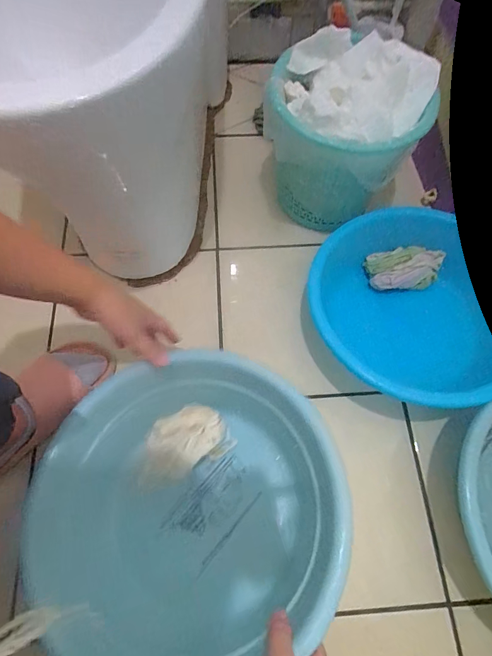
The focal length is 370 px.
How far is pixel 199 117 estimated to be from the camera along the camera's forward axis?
807 mm

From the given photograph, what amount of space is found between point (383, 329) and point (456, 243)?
21.1cm

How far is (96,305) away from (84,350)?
260 millimetres

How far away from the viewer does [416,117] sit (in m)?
0.574

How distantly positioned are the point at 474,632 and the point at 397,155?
715 mm

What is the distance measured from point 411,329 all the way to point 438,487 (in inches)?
11.24

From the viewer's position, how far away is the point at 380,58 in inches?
20.56

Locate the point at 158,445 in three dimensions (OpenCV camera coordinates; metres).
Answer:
(-0.126, 0.169, 0.531)

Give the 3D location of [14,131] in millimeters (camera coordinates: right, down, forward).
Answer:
(-231, -196, 367)

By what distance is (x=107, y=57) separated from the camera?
0.906m

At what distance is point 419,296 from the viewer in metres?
0.709

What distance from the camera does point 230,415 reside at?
1.871ft

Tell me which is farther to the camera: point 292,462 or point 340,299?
point 340,299

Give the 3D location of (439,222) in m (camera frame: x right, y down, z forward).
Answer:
(0.352, -0.191, 0.670)

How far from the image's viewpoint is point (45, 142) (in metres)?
0.392

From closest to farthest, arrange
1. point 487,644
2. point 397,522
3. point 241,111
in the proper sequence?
point 487,644 < point 397,522 < point 241,111

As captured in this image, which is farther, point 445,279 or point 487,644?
point 445,279

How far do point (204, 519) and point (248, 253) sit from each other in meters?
0.485

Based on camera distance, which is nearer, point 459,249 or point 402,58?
point 402,58

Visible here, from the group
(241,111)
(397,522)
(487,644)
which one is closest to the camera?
(487,644)

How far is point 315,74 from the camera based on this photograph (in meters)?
0.621

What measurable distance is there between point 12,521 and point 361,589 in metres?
0.586

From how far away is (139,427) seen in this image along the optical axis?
0.556m
